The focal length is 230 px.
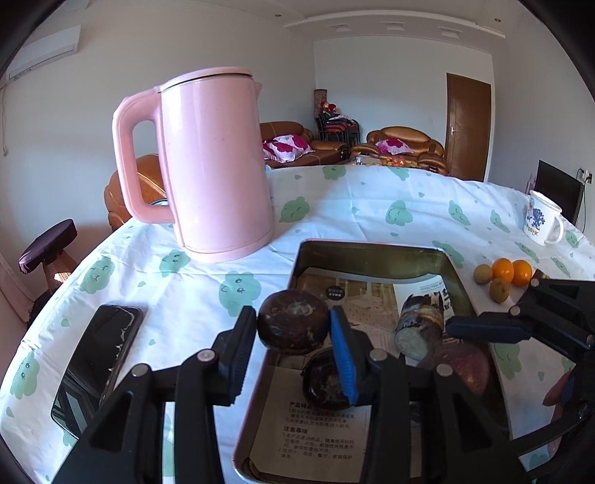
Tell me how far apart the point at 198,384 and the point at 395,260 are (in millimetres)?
202

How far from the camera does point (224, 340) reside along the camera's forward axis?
89mm

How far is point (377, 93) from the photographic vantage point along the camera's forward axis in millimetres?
3193

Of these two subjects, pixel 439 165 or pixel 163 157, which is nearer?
pixel 163 157

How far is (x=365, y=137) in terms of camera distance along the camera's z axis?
3.798 metres

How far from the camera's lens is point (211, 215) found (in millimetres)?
248

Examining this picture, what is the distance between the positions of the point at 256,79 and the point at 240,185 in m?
3.370

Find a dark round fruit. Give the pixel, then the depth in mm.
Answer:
(293,322), 106 mm

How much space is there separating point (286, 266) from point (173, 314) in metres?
0.134

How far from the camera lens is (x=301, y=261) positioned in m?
0.217

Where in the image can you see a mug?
[542,219]

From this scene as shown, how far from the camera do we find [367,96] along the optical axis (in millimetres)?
3313

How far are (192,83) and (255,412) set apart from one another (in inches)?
10.88

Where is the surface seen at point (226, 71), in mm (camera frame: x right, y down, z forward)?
(-66, -188, 171)

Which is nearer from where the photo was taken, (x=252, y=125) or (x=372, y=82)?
(x=252, y=125)

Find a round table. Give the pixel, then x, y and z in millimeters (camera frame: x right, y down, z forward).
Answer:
(372, 209), at (135, -76, 358)

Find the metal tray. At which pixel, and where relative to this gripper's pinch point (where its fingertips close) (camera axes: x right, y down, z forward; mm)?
(375, 248), offset (80, -40, 75)

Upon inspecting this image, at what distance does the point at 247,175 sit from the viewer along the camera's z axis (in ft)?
0.821

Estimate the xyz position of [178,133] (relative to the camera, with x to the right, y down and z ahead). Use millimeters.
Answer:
(-119, -128, 194)

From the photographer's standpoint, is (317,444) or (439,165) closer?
(317,444)

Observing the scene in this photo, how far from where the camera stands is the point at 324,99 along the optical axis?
3738 millimetres
